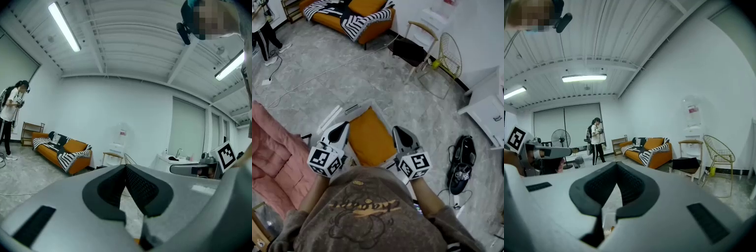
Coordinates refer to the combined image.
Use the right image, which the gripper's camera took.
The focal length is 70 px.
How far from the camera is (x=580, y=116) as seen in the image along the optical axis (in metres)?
2.918

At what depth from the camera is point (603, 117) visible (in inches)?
128.06

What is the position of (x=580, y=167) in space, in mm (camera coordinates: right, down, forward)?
(-1629, 1453, 2014)

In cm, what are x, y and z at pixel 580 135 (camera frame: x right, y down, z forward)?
(-218.9, 44.5, 283.5)

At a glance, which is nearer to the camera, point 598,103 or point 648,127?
point 648,127

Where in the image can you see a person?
(595, 141)

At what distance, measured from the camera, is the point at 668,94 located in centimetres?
154.4

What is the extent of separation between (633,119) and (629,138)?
1.002 m

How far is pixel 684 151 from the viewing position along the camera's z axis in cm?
121.8

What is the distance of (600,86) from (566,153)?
3.142 metres

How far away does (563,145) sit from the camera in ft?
6.428

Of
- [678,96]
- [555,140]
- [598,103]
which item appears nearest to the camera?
[678,96]

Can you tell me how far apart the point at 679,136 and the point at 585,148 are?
11.192 ft

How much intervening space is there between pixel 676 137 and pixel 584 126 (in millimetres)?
3393

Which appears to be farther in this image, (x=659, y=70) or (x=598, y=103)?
(x=598, y=103)

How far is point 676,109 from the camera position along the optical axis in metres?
1.458

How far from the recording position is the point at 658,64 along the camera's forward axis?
1.505 meters

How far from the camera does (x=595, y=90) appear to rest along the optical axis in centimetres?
276.1
